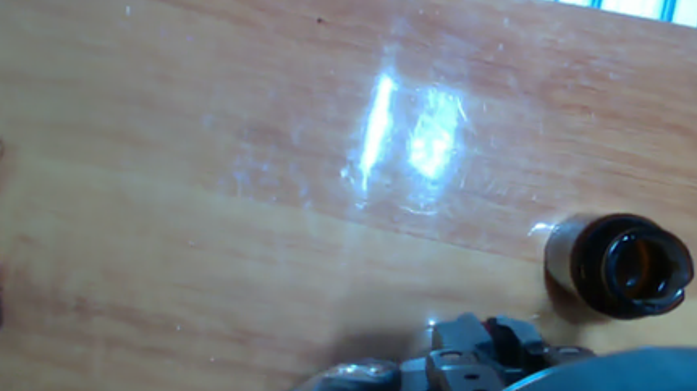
Prompt: depth from camera for the spot at pixel 621,280
Use m. A rough figure will do. Leave out the unit.
Response: 0.36

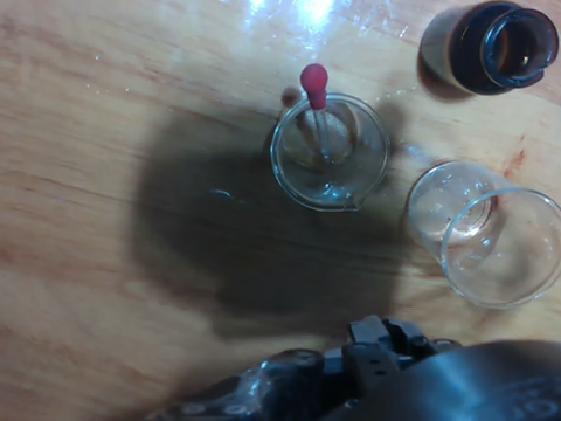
Prompt: depth from camera for the spot at pixel 173,270
Use m. A rough figure will do. Leave out the unit.
Response: 0.43

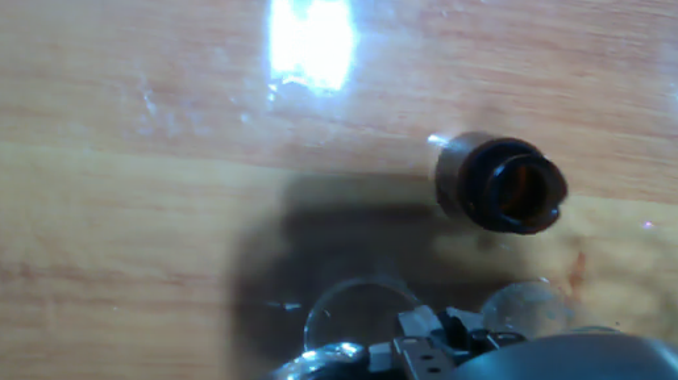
Prompt: depth from camera for the spot at pixel 112,289
Use m. A rough figure will do. Leave out the unit.
Response: 0.42

